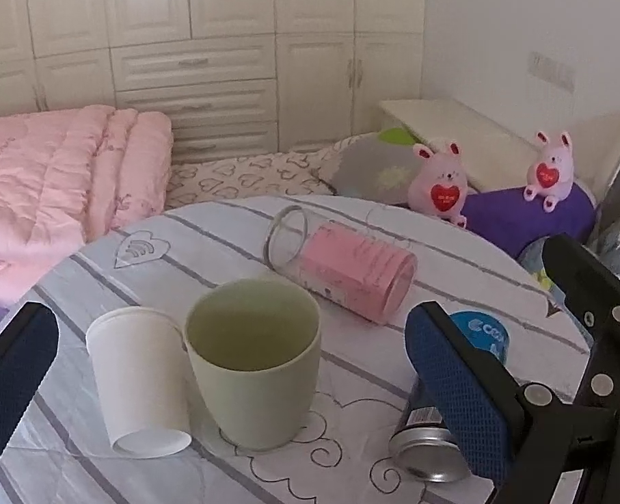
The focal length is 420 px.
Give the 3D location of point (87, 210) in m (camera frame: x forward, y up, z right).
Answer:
(0.868, 0.084, -0.507)

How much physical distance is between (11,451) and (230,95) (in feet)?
6.198

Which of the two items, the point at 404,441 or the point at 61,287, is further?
the point at 61,287

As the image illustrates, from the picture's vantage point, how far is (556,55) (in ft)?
3.680

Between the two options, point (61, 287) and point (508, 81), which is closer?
point (61, 287)

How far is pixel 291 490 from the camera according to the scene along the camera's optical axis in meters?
0.241

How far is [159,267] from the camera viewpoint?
0.412 m

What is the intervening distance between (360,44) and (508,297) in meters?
1.826

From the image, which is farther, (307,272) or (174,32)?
(174,32)

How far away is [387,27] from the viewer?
1.864 metres

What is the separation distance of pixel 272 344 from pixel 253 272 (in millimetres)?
157

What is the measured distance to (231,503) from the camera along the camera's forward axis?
229 millimetres

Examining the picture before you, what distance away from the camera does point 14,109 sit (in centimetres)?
162.1

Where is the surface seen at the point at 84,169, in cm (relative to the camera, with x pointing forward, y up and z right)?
(98.1, 20.8, -59.1)

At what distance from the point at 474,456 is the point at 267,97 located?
2024mm

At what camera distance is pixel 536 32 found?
46.33 inches

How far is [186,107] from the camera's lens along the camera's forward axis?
6.087ft

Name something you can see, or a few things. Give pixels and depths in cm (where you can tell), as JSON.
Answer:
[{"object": "white paper cup", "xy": [139, 391], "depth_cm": 23.8}, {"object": "pink-lined glass", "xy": [344, 271]}, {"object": "blue can", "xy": [429, 419]}, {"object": "upright green cup", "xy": [253, 375], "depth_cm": 20.3}]
